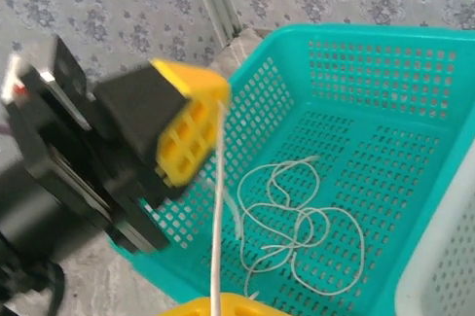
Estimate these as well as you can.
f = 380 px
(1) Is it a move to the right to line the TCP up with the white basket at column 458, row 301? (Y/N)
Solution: Y.
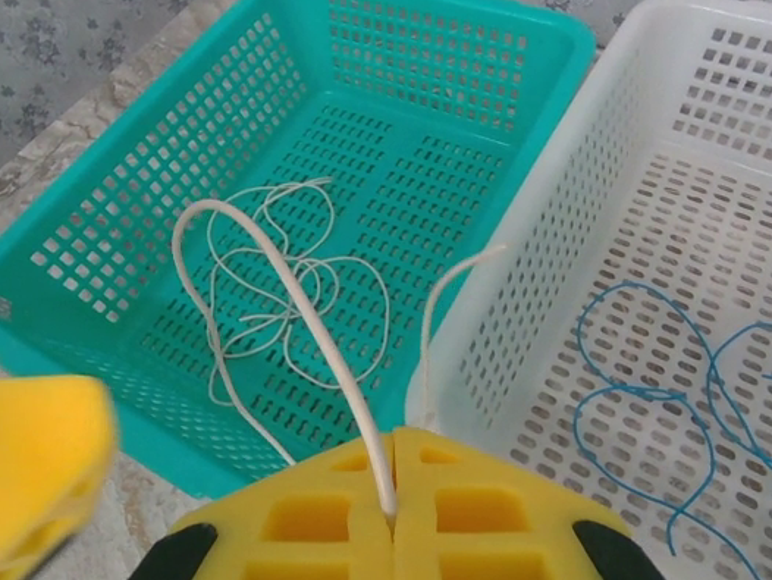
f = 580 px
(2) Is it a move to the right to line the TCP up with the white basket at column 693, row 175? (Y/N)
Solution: Y.
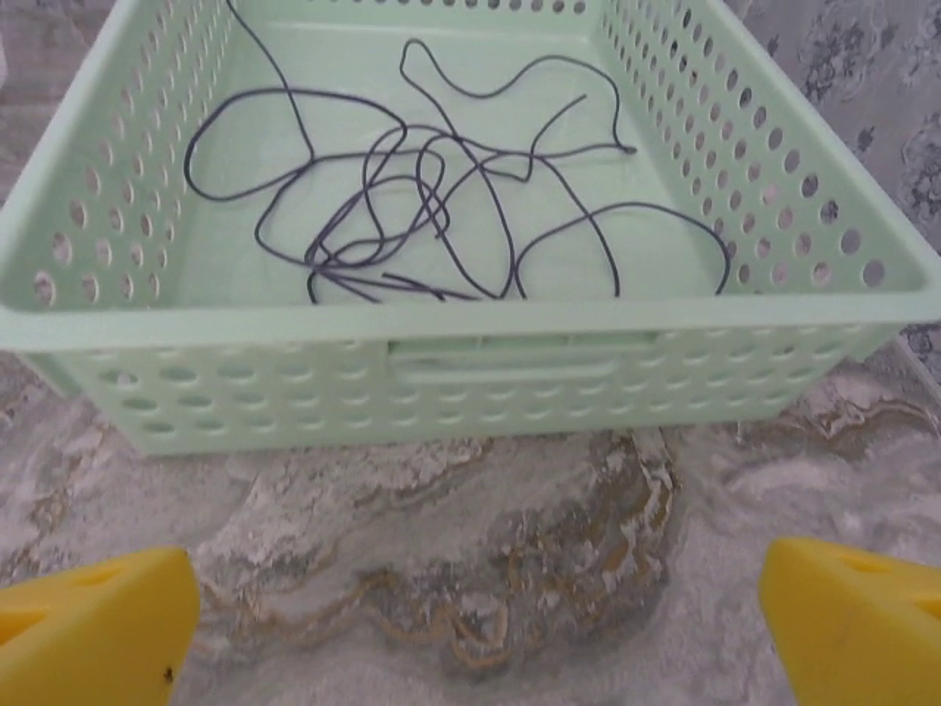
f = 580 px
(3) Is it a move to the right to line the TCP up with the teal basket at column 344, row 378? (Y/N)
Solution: N.
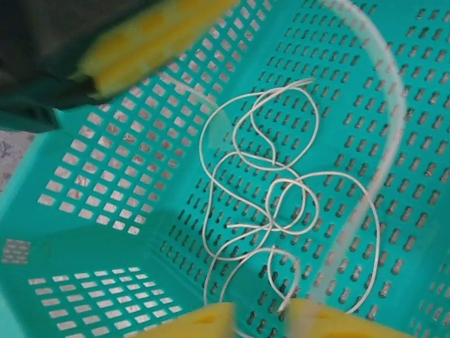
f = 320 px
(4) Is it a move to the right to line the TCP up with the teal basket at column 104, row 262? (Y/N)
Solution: N.
